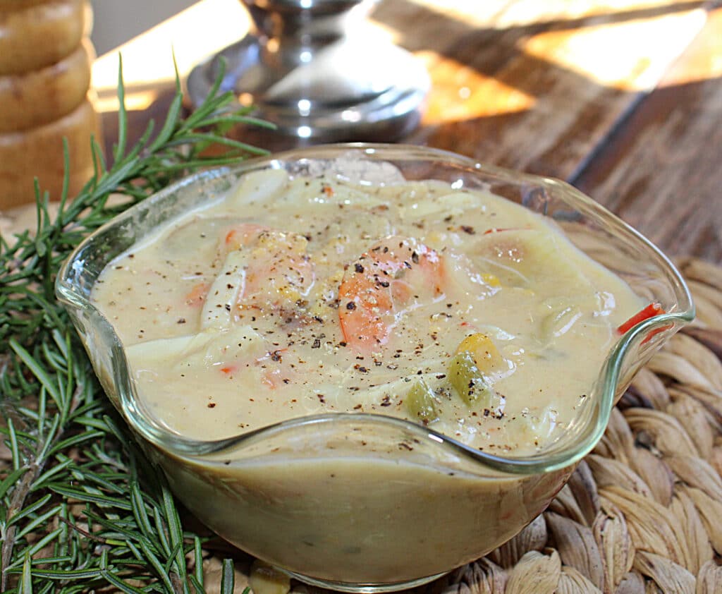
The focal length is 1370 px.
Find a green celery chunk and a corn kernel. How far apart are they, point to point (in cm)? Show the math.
Green celery chunk: pixel (469, 380), depth ≈ 31.1 cm
Corn kernel: pixel (481, 350), depth ≈ 31.9 cm
Offset across the image ≈ 0.7 cm
Depth offset = 31.9 - 31.1 = 0.8 cm
Distance = √(offset across the image² + depth offset²) = √(0.7² + 0.8²) = 1.1 cm
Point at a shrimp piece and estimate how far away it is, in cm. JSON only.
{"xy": [386, 289], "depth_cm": 34.3}
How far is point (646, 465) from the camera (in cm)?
36.4
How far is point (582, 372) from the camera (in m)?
0.324
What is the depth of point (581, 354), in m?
0.330
